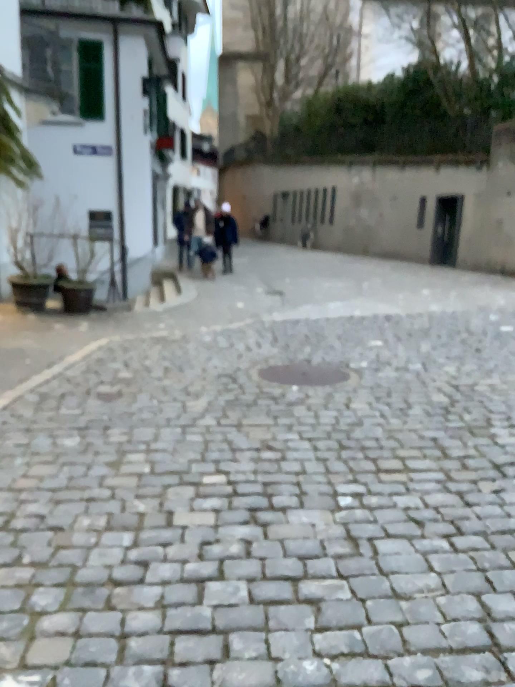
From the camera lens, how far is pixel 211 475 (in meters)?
2.89

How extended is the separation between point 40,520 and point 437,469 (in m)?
1.90

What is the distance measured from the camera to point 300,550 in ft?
7.35

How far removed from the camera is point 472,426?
353 centimetres

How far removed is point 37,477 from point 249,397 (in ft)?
5.49

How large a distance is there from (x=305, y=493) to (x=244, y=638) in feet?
3.24

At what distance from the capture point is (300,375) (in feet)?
15.5

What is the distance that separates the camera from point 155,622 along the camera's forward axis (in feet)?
6.02

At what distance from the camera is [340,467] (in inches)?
118

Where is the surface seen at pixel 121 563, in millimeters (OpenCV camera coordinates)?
(-502, 842, 2139)

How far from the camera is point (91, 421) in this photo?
3.63 m

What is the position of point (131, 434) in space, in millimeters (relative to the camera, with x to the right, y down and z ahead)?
(-734, 580, 3395)

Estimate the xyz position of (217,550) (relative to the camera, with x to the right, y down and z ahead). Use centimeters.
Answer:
(-15, 83, 223)

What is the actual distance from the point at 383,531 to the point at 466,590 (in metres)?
0.43

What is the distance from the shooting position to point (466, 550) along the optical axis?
223cm

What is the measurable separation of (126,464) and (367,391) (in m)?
2.01

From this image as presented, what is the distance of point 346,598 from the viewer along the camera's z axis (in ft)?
6.41

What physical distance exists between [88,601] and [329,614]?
0.80 metres
